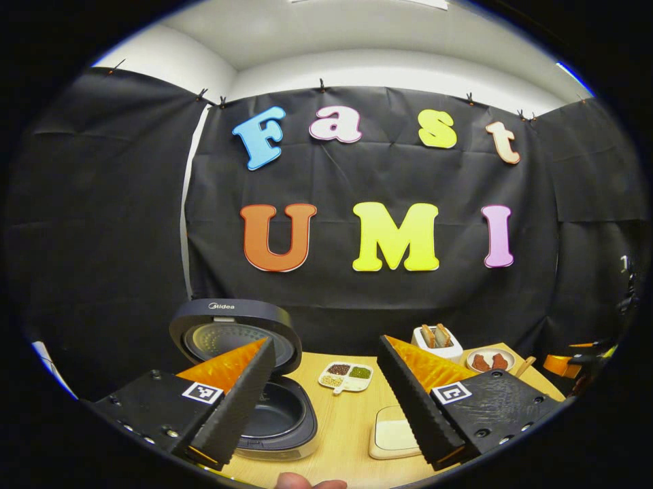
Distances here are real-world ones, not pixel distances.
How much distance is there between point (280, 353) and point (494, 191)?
3.348 feet

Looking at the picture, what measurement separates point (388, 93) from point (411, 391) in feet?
3.92

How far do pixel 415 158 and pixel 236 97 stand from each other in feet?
3.37

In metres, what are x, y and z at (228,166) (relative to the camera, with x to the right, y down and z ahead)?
(-0.453, -0.408, 0.874)

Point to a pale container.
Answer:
(394, 435)

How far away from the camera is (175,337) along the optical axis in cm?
25.5

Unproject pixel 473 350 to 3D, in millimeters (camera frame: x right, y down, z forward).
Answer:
(544, 450, 576)

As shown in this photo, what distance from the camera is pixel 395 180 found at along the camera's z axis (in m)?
0.80

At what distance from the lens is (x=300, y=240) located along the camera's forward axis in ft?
2.77

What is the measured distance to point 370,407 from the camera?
1.297 feet

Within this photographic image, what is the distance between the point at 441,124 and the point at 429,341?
3.279 ft

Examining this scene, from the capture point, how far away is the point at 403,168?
0.79m

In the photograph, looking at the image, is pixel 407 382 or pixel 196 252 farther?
pixel 196 252

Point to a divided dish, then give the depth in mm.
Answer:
[345, 376], 551 mm

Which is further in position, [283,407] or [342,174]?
[342,174]

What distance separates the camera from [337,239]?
0.83 m

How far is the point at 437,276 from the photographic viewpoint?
2.466 ft

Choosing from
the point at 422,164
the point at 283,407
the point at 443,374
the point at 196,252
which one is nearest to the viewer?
the point at 443,374

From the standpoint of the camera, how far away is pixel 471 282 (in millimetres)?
699
